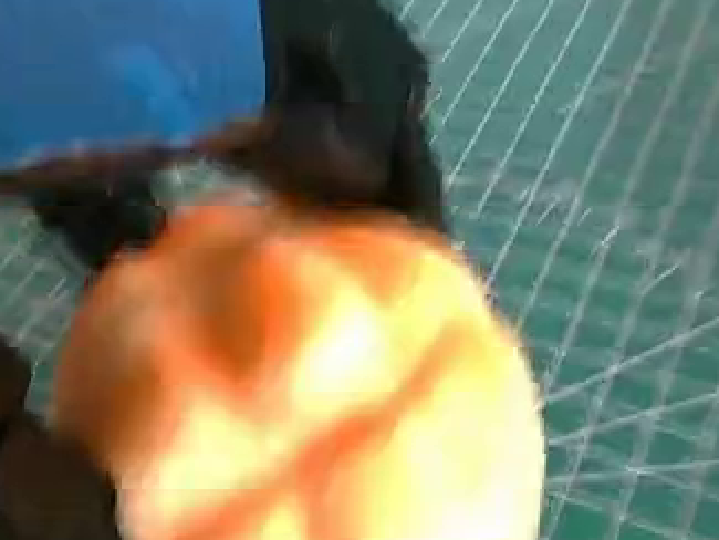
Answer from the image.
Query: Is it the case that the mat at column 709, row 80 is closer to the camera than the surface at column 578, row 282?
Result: nope
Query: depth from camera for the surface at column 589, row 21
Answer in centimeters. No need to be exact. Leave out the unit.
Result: 22
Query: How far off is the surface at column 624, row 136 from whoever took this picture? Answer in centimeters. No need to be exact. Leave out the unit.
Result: 20
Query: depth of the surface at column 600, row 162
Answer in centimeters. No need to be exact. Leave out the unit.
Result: 19
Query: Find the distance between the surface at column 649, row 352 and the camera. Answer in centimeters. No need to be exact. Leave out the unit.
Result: 16
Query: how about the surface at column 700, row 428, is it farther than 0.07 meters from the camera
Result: yep
